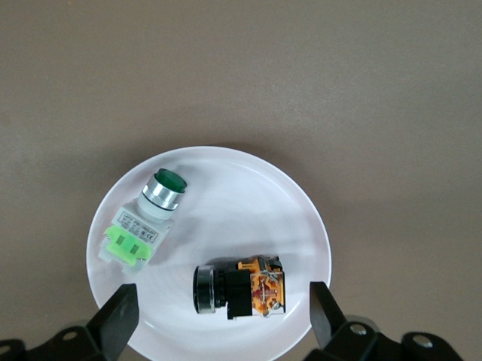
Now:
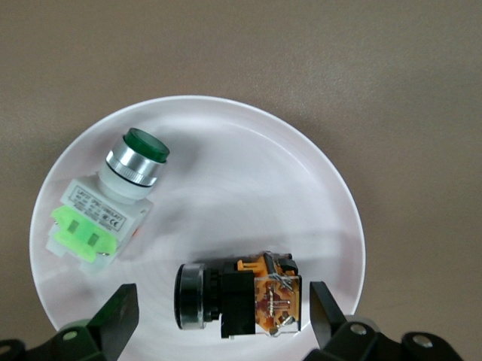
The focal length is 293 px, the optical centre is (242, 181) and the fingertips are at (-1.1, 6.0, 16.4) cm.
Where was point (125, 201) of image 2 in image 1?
[156, 220]
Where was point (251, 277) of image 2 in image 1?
[248, 273]
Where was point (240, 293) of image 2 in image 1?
[240, 286]
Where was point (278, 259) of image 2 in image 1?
[268, 261]
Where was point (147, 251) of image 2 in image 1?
[170, 256]
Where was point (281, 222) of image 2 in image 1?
[269, 232]
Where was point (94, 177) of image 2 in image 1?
[135, 204]
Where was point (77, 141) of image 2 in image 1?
[122, 178]
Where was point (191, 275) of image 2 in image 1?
[204, 274]
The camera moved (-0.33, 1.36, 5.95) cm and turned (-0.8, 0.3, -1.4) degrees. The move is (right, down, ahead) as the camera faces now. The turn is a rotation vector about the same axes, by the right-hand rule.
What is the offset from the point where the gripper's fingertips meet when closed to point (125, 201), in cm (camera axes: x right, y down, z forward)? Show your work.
Same point in image 1: (156, 220)
Lens distortion: small
With the camera's turn undone = (156, 220) rotated by (0.8, -0.3, 1.4) degrees = (154, 214)
Disparity in x = 154 − 125 = 29 px
Pixels from centre = 154 − 242 = -88 px
Depth = (focal length × move right − pixels from centre × move ahead) / disparity = (293 × (-0.33) − (-88) × 5.95) / 29 = (-96.69 − (-523.6)) / 29 = 426.91 / 29 = 14.7 cm
Right of the camera = (x − centre x) × depth / focal length = (125 − 242) × 14.7 / 293 = -5.9 cm
Down from the camera = (y − centre y) × depth / focal length = (201 − 181) × 14.7 / 293 = 1.0 cm
From the fingertips = (right, down, depth) − fingertips = (-5.9, 1.0, 14.7) − (-1.1, 6.0, 16.4) = (-4.8, -5.0, -1.7) cm
Would closing now pinch that exact spot? no
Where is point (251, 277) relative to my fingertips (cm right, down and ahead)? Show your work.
Same point in image 1: (248, 273)
Lens distortion: small
With the camera's turn undone = (248, 273) rotated by (0.8, -0.3, 1.4) degrees = (244, 269)
Disparity in y = 269 − 277 = -8 px, too small to triangulate
Depth by eye ≈ 15.5 cm
Right of the camera = (x − centre x) × depth / focal length = (251 − 242) × 15.5 / 293 = 0.5 cm
Down from the camera = (y − centre y) × depth / focal length = (277 − 181) × 15.5 / 293 = 5.1 cm
From the fingertips = (right, down, depth) − fingertips = (0.5, 5.1, 15.5) − (-1.1, 6.0, 16.4) = (1.6, -0.9, -0.9) cm
Would closing now pinch that exact spot? yes
